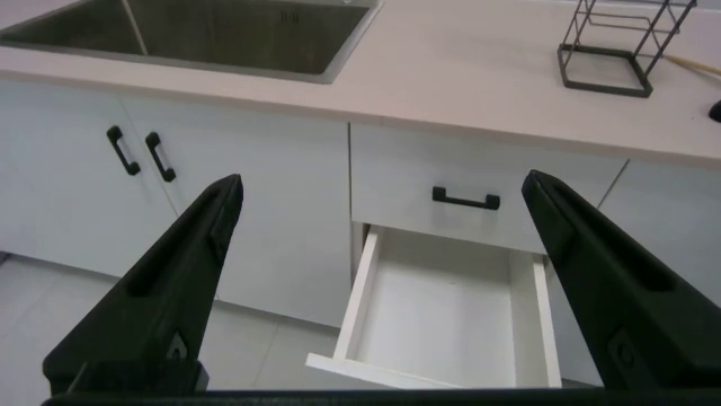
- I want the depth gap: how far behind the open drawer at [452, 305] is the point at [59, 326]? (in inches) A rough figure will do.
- roughly 11 inches
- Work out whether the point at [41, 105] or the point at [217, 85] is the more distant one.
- the point at [41, 105]
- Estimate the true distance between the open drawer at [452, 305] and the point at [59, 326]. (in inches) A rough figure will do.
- roughly 43 inches
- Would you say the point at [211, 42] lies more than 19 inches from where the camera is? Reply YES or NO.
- YES
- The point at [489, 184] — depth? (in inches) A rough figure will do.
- roughly 22 inches
